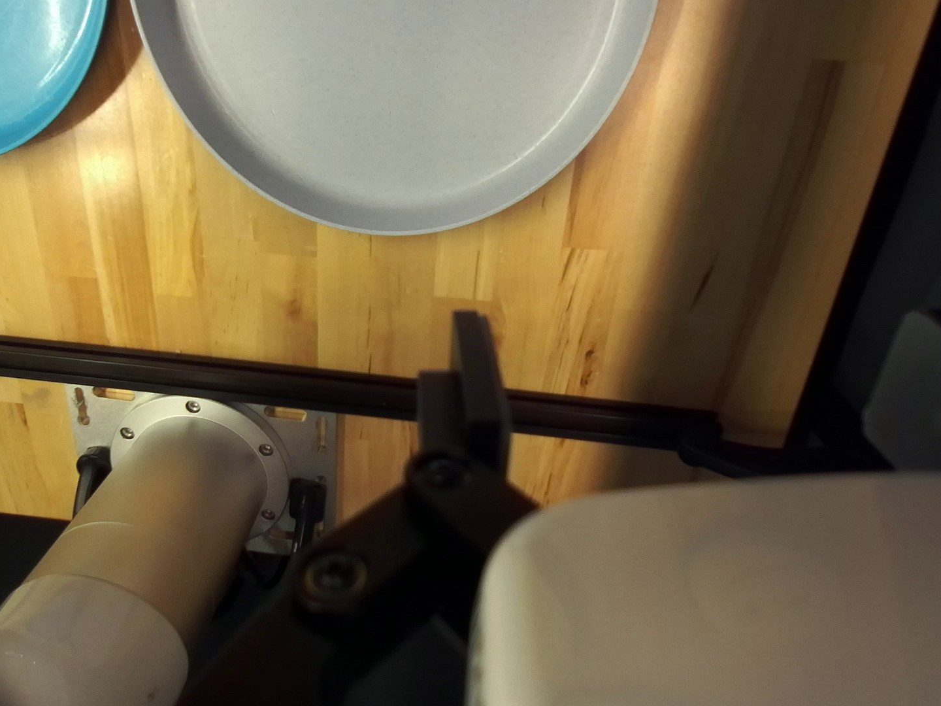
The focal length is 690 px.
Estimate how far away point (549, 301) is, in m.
0.41
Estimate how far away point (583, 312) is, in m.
0.41
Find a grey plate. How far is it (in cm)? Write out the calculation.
Pixel: (386, 108)
Edge pixels: (186, 117), (606, 117)
Size in pixels = 606 - 186 = 420 px
True size: about 21.4 cm
Depth = focal length * true size / size in pixels = 690 * 21.4 / 420 = 35.2 cm
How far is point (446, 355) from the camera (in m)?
0.43
